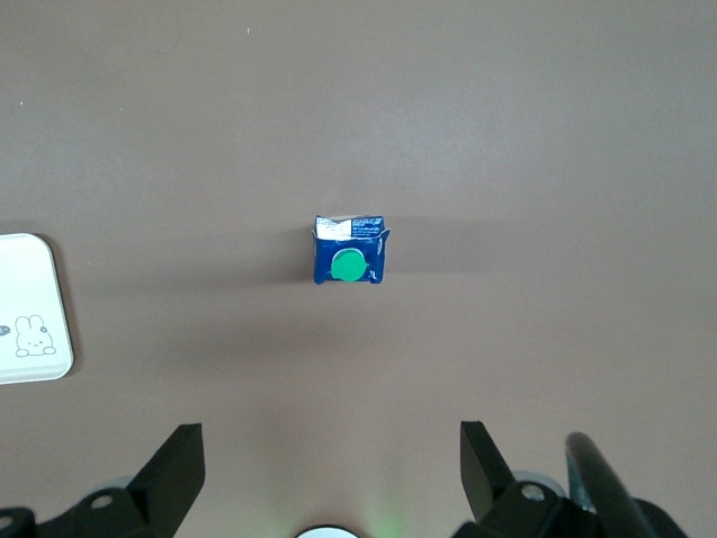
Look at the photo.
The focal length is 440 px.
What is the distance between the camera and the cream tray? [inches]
25.1 inches

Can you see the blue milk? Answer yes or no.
yes

